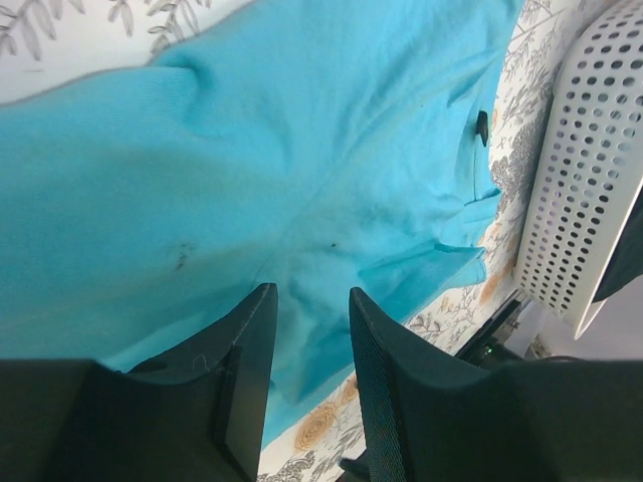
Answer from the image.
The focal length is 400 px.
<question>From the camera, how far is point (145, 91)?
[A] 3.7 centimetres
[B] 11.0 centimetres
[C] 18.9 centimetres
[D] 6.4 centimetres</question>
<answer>B</answer>
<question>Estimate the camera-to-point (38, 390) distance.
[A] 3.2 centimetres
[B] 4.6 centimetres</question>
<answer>A</answer>
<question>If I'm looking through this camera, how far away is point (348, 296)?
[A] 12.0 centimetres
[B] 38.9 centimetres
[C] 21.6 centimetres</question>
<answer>C</answer>
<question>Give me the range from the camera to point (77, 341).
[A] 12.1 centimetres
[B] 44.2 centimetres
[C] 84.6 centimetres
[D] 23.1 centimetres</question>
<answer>A</answer>
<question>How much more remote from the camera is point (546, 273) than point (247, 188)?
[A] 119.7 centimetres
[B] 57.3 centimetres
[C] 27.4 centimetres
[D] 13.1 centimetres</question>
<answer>C</answer>
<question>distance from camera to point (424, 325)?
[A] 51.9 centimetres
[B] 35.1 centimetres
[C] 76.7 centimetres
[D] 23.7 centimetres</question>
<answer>B</answer>
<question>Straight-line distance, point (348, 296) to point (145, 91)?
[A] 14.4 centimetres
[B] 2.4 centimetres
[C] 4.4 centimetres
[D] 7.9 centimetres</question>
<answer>A</answer>
